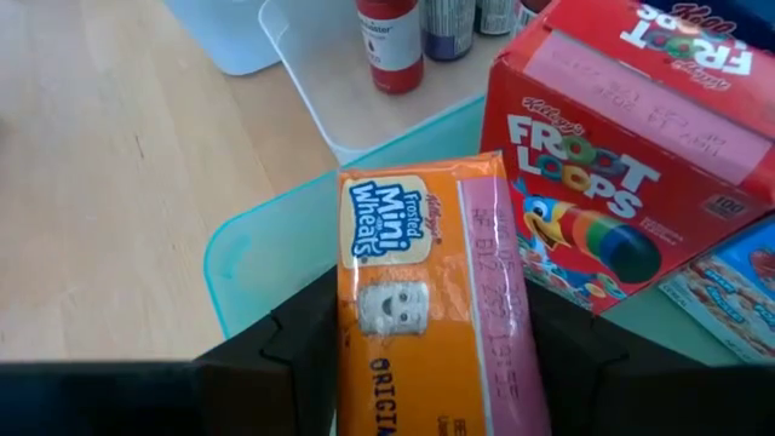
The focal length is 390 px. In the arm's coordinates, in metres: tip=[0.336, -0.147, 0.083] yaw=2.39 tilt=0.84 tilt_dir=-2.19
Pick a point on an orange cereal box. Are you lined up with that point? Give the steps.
Orange cereal box: at (440, 377)
Going straight down, the gripper lands at: (423, 282)
Gap right in the image ≈ 0.003 m
Gap up in the image ≈ -0.026 m
Image right, in the arm's axes = (cos(yaw), sin(yaw)) = (cos(2.39), sin(2.39)) = (-0.731, 0.683)
Image up, in the arm's axes = (-sin(yaw), cos(yaw)) = (-0.683, -0.731)
Move = gap right × image right + gap up × image up = 0.003 × (-0.731, 0.683) + (-0.026) × (-0.683, -0.731) = (0.016, 0.021) m
New position = tip + move = (0.336, -0.147) + (0.016, 0.021) = (0.352, -0.126) m
Distance to move = √(0.016² + 0.021²) = 0.026 m
Lined up (within 0.02 m)? 0.026 ≥ 0.02, so no
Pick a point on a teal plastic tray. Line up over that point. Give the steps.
Teal plastic tray: at (270, 252)
Going straight down, the gripper lands at: (423, 282)
Gap right in the image ≈ -0.067 m
Gap up in the image ≈ 0.029 m
Image right, in the arm's axes = (cos(yaw), sin(yaw)) = (cos(2.39), sin(2.39)) = (-0.731, 0.683)
Image up, in the arm's axes = (-sin(yaw), cos(yaw)) = (-0.683, -0.731)
Move = gap right × image right + gap up × image up = -0.067 × (-0.731, 0.683) + 0.029 × (-0.683, -0.731) = (0.029, -0.067) m
New position = tip + move = (0.336, -0.147) + (0.029, -0.067) = (0.365, -0.214) m
Distance to move = √(0.029² + (-0.067)²) = 0.073 m
Lined up before the move (within 0.02 m)? 0.073 ≥ 0.02, so no
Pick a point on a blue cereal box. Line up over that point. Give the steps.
Blue cereal box: at (722, 286)
Going straight down, the gripper lands at: (423, 282)
Gap right in the image ≈ 0.114 m
Gap up in the image ≈ 0.012 m
Image right, in the arm's axes = (cos(yaw), sin(yaw)) = (cos(2.39), sin(2.39)) = (-0.731, 0.683)
Image up, in the arm's axes = (-sin(yaw), cos(yaw)) = (-0.683, -0.731)
Move = gap right × image right + gap up × image up = 0.114 × (-0.731, 0.683) + 0.012 × (-0.683, -0.731) = (-0.092, 0.069) m
New position = tip + move = (0.336, -0.147) + (-0.092, 0.069) = (0.244, -0.078) m
Distance to move = √((-0.092)² + 0.069²) = 0.115 m
Lined up before the move (within 0.02 m)? 0.115 ≥ 0.02, so no
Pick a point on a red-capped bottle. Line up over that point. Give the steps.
Red-capped bottle: at (405, 58)
Going straight down, the gripper lands at: (423, 282)
Gap right in the image ≈ -0.009 m
Gap up in the image ≈ 0.157 m
Image right, in the arm's axes = (cos(yaw), sin(yaw)) = (cos(2.39), sin(2.39)) = (-0.731, 0.683)
Image up, in the arm's axes = (-sin(yaw), cos(yaw)) = (-0.683, -0.731)
Move = gap right × image right + gap up × image up = -0.009 × (-0.731, 0.683) + 0.157 × (-0.683, -0.731) = (-0.101, -0.121) m
New position = tip + move = (0.336, -0.147) + (-0.101, -0.121) = (0.235, -0.268) m
Distance to move = √((-0.101)² + (-0.121)²) = 0.158 m
Lined up before the move (within 0.02 m)? 0.158 ≥ 0.02, so no
